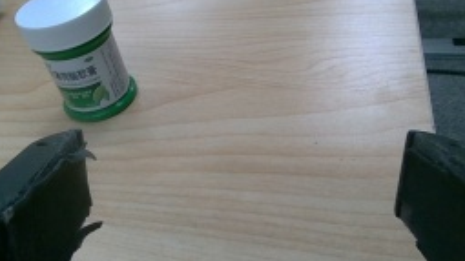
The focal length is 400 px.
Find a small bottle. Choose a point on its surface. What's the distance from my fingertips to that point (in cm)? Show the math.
Where the fingertips would meet: at (242, 152), depth ≈ 11.2 cm
Small bottle: at (64, 17), depth ≈ 16.3 cm
Ahead = object depth − fingertip depth = 16.3 − 11.2 = 5.1 cm
Right of the fingertips ≈ -6.9 cm
Down from the fingertips ≈ -5.3 cm
Straight-line distance = √(ahead² + right² + down²) = √(5.1² + (-6.9)² + (-5.3)²) = 10.1 cm
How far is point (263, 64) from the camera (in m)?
0.207
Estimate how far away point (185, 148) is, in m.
0.172
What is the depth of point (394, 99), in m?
0.173
